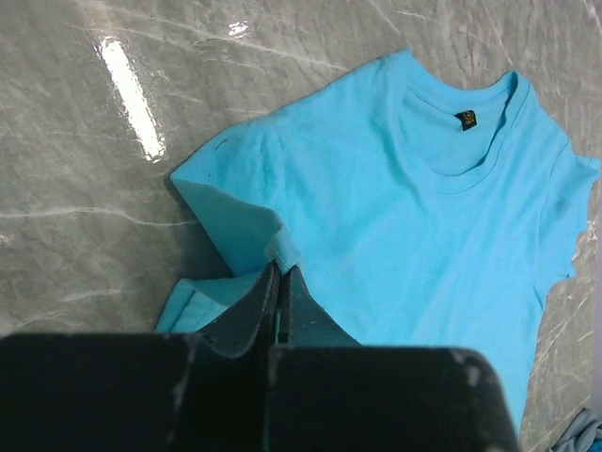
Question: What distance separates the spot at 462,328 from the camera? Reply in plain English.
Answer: From the viewpoint of this photo, the spot at 462,328 is 38.9 centimetres away.

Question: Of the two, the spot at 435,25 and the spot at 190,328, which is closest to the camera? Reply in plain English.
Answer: In the depth comparison of the spot at 435,25 and the spot at 190,328, the closer one is the spot at 190,328.

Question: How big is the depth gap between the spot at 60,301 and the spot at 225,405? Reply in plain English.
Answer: Measured from the camera, the spot at 60,301 sits behind the spot at 225,405 by 13.2 centimetres.

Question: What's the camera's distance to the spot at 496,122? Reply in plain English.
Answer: The depth of the spot at 496,122 is 35.4 centimetres.

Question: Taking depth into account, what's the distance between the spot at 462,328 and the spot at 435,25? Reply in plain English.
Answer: The distance separating the spot at 462,328 and the spot at 435,25 is roughly 29.2 centimetres.

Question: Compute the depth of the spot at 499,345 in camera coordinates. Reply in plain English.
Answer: The range from the camera to the spot at 499,345 is 44.2 centimetres.

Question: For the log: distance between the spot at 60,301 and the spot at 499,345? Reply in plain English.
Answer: The direct distance between the spot at 60,301 and the spot at 499,345 works out to 45.8 centimetres.

